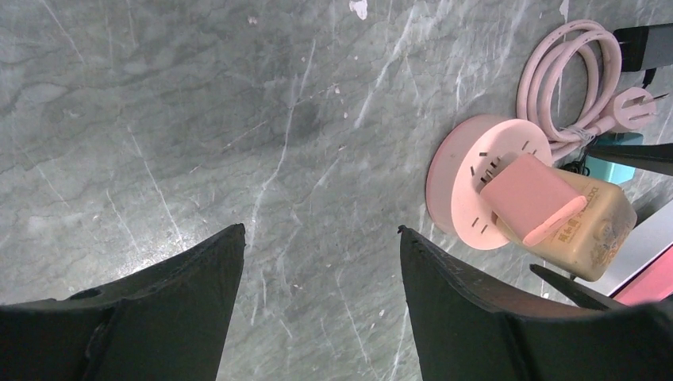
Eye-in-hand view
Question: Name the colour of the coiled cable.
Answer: Pink

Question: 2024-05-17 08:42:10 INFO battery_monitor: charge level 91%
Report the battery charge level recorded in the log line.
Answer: The battery charge level is 91%.

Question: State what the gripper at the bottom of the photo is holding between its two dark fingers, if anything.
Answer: The gripper is not holding anything between its fingers.

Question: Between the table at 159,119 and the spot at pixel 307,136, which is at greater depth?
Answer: The spot at pixel 307,136.

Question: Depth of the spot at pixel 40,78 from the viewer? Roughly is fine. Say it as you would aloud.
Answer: One hundred fifty-two millimetres.

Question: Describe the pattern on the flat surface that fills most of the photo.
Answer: Marble-like with pale veins

